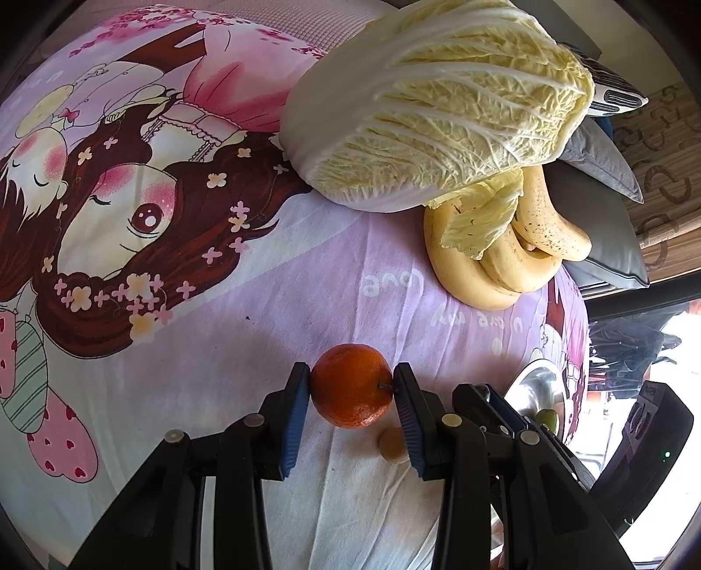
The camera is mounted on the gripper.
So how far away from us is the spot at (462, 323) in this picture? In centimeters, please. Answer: 22.4cm
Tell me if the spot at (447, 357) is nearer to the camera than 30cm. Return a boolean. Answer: True
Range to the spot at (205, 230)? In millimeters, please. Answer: 139mm
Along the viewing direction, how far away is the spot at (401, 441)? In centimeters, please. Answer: 15.8cm
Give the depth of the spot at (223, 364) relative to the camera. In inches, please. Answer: 5.2in
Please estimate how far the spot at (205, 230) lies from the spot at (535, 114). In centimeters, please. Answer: 17.3cm
